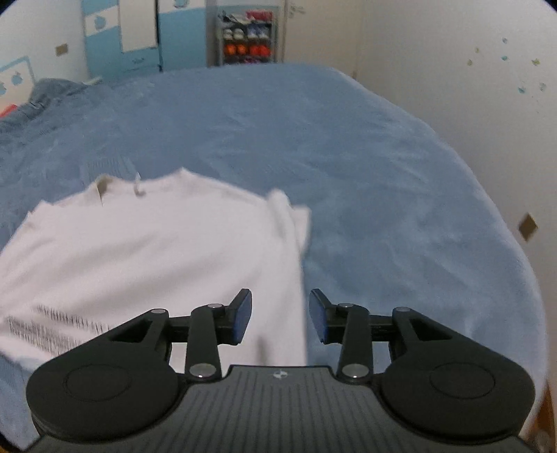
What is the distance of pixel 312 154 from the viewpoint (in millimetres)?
409

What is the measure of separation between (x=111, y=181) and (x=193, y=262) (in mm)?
240

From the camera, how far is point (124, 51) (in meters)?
1.431

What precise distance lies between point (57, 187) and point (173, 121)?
30.7 cm

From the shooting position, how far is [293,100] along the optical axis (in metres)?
0.612

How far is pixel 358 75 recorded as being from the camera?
2.156 metres

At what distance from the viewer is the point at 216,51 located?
183.6 centimetres

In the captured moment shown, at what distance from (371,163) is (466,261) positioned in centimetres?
21.0

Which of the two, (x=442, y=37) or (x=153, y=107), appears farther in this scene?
(x=442, y=37)

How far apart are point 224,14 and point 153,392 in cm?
254.3

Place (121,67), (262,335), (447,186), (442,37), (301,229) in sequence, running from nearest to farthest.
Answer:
(262,335) < (301,229) < (447,186) < (442,37) < (121,67)

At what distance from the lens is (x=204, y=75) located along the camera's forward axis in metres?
0.868

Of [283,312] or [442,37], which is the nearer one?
[283,312]

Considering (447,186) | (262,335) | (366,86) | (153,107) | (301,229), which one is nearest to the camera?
(262,335)

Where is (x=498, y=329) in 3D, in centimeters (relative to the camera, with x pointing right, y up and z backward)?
(22.4, -9.5, -19.1)

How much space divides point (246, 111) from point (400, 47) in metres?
1.715

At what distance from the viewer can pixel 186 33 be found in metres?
1.452

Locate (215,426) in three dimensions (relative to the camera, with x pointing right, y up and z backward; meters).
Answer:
(-0.013, -0.038, -0.042)

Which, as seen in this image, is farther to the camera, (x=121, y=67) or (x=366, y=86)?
(x=366, y=86)

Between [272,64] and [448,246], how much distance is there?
1.071 meters

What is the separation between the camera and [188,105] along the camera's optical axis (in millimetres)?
618

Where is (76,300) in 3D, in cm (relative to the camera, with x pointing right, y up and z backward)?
(-22.0, -6.8, -21.6)

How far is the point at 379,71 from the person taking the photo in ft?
5.873
